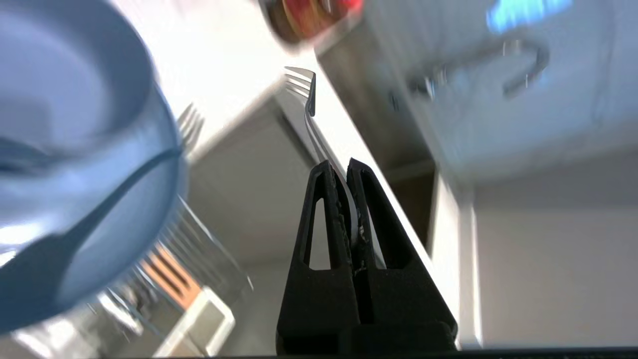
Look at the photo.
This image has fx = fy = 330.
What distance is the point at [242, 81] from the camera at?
36.5 centimetres.
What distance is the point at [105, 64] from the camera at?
24.0 centimetres.
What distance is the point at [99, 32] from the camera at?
22.9 centimetres.
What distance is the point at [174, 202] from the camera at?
25.9 centimetres.
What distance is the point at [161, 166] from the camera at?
26.6 centimetres.
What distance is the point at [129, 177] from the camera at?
25.7 centimetres.
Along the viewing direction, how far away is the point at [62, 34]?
22.8 centimetres.
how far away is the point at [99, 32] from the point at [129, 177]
10.6 centimetres.
